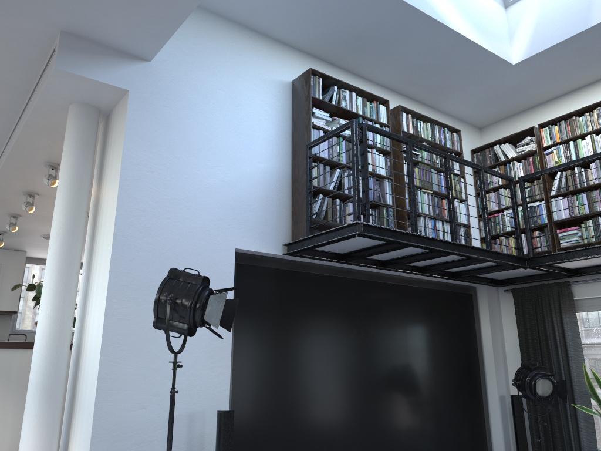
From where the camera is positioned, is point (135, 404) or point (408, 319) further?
point (408, 319)

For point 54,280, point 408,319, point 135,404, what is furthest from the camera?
point 408,319

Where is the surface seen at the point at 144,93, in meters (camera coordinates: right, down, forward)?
(-1.21, -0.86, 4.04)

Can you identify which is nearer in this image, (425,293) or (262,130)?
(262,130)

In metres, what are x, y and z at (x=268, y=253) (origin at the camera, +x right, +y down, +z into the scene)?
(-0.27, 0.41, 4.39)

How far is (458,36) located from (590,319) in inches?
129

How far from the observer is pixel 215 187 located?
4227mm

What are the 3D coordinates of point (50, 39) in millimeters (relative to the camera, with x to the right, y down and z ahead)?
(-1857, -1226, 3867)

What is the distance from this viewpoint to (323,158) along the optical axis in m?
4.62

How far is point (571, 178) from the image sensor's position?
217 inches

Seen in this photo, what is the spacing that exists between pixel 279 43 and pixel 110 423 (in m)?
3.57

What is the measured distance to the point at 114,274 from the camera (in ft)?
11.7

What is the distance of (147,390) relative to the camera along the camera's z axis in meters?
3.52

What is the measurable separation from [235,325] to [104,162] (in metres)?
1.67

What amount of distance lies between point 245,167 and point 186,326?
1.76 meters

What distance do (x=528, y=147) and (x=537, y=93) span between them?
2.07 ft

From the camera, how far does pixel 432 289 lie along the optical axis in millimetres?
5715

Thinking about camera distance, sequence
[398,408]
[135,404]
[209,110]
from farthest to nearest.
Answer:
[398,408] → [209,110] → [135,404]

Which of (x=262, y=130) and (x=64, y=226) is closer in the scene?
(x=64, y=226)

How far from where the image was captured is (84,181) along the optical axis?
402 centimetres

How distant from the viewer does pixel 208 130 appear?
170 inches

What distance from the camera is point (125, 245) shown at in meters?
3.67

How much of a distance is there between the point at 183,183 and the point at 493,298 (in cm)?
403
